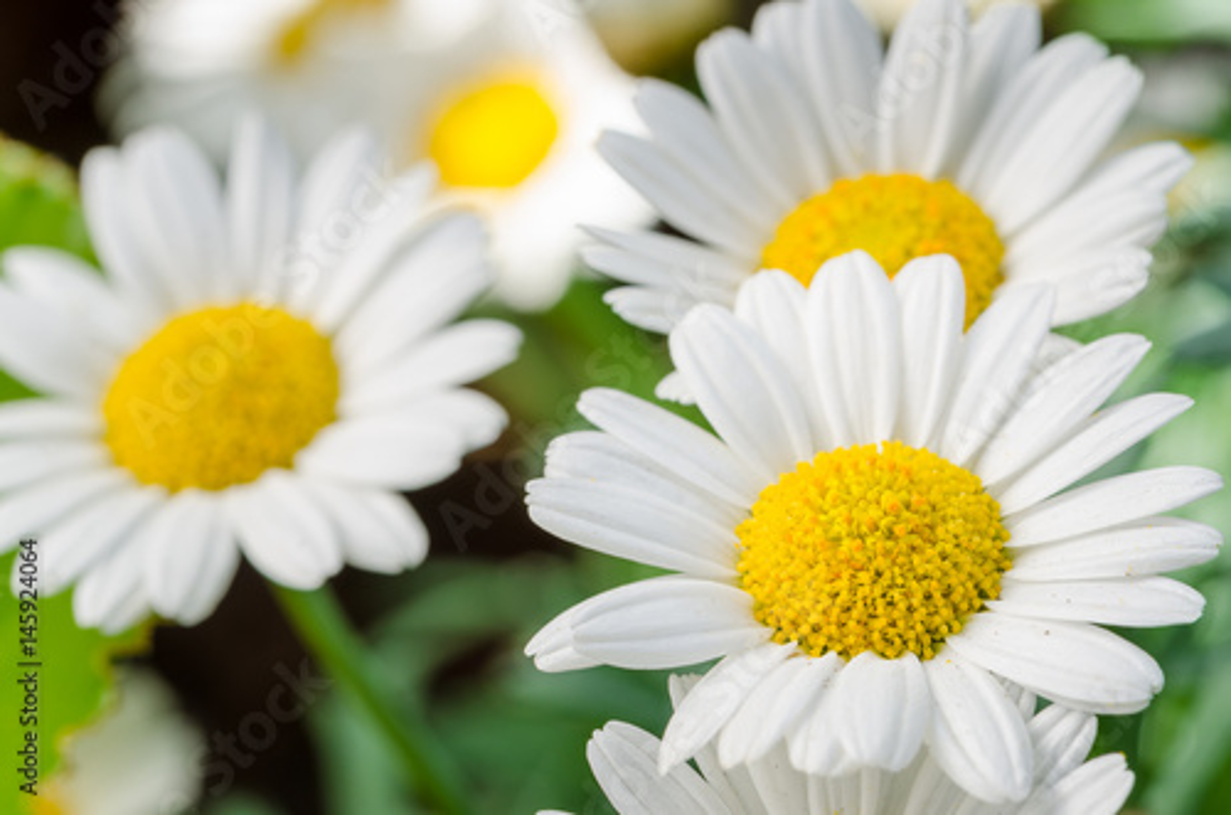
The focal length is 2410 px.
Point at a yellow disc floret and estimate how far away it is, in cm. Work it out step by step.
Pixel: (872, 552)
Edges: (739, 567), (1008, 535)
Size in pixels = √((1008 - 739)² + (567 - 535)²) = 271 px
Real size ≈ 1.7 cm
Distance from the camera = focal length · real size / size in pixels = 2410 · 1.7 / 271 = 15.1 cm
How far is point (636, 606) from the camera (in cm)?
14.7
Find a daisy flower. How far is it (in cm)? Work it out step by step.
Pixel: (877, 525)
Edges: (533, 515), (1217, 535)
Size in pixels = √((1217 - 533)² + (535 - 515)²) = 684 px
Real size ≈ 4.4 cm
Distance from the camera = focal length · real size / size in pixels = 2410 · 4.4 / 684 = 15.5 cm
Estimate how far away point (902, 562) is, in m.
0.153
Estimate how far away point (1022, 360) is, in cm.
15.6
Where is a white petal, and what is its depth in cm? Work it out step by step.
Pixel: (1062, 661)
Edges: (949, 638), (1160, 688)
Size in pixels = √((1160 - 949)² + (688 - 638)²) = 217 px
Real size ≈ 1.3 cm
Distance from the camera = focal length · real size / size in pixels = 2410 · 1.3 / 217 = 14.4 cm
